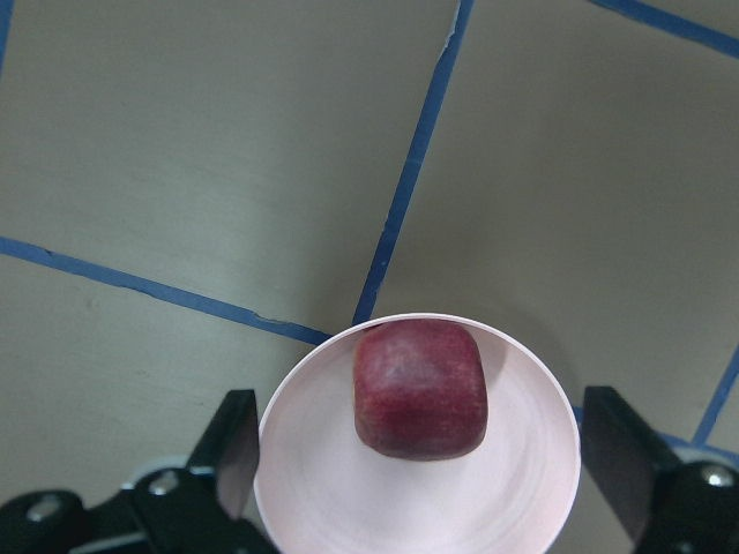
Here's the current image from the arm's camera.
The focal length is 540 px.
> Estimate the offset from the camera to the dark red apple in cm, expressed along x right, y up, z backward.
(2.0, -5.0, -26.4)
